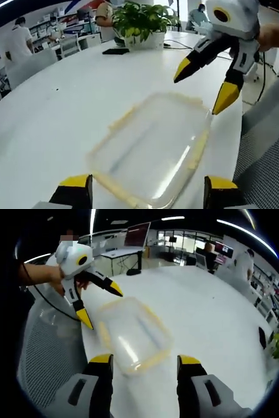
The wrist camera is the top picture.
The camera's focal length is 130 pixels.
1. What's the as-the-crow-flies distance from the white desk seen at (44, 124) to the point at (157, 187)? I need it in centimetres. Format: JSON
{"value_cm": 31.9}
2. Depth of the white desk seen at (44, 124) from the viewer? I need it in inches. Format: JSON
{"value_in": 11.5}
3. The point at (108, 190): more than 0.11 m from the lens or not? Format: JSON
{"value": true}
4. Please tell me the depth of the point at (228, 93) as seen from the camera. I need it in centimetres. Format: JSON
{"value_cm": 13.4}
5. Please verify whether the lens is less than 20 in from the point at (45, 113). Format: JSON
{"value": true}
